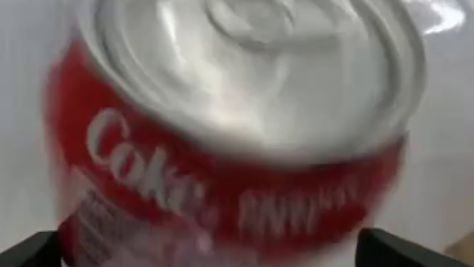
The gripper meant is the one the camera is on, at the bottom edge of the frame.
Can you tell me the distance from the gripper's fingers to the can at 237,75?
5.7 cm
